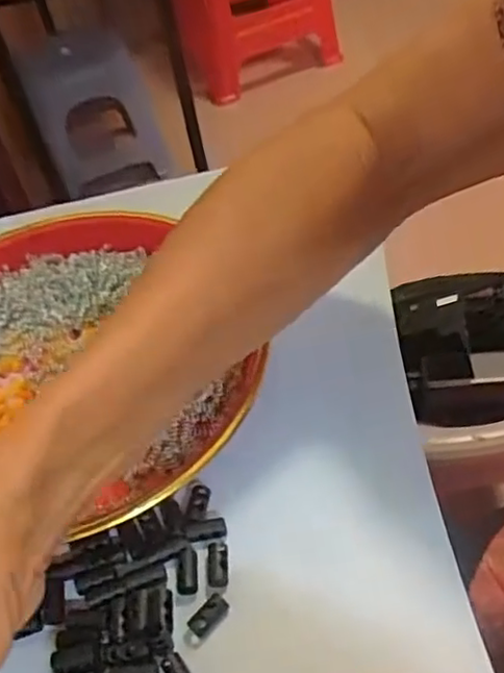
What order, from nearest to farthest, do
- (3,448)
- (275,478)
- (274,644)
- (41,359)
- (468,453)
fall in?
(3,448), (274,644), (275,478), (41,359), (468,453)

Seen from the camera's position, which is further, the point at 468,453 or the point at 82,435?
the point at 468,453

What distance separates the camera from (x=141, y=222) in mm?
427

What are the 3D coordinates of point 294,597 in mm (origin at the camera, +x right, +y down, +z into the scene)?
(18, 114, 285)

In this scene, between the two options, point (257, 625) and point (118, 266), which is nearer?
point (257, 625)

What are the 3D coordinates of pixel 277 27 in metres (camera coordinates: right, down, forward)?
(0.076, -0.907, 2.183)

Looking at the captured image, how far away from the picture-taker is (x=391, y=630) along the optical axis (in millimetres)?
270

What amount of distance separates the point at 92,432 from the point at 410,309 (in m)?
0.695

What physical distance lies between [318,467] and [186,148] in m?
2.136

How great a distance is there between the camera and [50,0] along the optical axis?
2.107 meters

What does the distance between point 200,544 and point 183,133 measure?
2.131 metres

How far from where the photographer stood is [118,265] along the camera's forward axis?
417 mm

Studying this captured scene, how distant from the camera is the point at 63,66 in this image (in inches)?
75.64

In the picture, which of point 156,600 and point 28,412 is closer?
point 28,412

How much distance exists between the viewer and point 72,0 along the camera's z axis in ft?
6.861

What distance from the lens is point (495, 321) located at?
2.711 feet

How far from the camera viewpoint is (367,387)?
1.136 feet

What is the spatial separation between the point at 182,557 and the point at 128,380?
0.098 meters

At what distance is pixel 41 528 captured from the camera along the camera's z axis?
21.2cm

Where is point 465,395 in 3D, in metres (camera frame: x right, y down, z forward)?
(0.249, 0.071, 0.792)

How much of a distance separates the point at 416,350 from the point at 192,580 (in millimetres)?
592

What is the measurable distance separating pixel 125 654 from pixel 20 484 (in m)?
0.102

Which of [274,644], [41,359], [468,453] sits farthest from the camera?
[468,453]
